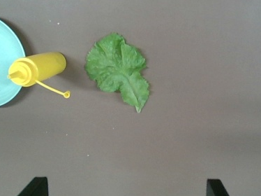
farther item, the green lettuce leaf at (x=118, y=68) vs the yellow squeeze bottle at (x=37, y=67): the green lettuce leaf
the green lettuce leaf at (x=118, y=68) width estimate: 14.1 centimetres
